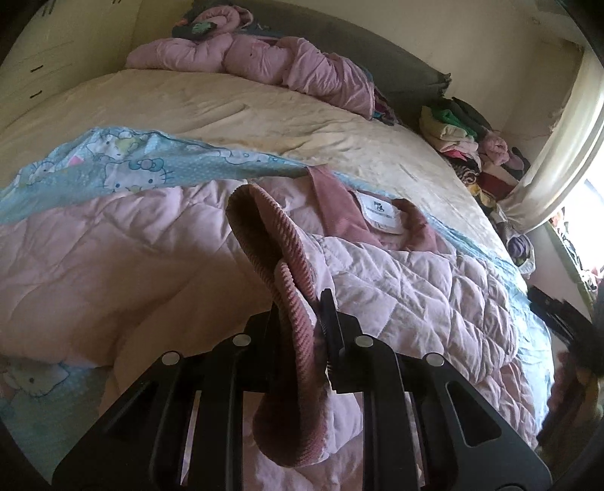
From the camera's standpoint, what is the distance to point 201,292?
16.1cm

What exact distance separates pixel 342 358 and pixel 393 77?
192.0cm

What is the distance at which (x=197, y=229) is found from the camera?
197 millimetres

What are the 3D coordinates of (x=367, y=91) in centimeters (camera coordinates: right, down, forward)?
(31.2, -70.3, 90.1)

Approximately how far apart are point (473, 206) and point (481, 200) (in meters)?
0.832

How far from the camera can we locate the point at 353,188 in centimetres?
36.6

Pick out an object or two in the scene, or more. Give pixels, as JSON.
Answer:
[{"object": "bright window", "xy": [593, 204]}]

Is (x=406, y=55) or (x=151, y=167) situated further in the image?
(x=406, y=55)

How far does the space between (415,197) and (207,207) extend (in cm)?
50.5

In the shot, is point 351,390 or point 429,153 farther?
point 429,153

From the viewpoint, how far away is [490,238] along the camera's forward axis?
61.5 centimetres

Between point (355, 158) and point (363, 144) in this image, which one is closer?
point (355, 158)

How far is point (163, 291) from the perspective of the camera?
0.483ft

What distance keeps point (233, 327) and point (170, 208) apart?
0.129 m

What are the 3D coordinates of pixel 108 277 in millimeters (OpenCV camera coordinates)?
(-147, 28, 130)

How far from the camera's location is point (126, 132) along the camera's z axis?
0.295m

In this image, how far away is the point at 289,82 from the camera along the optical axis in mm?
923

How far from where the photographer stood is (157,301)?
5.52 inches
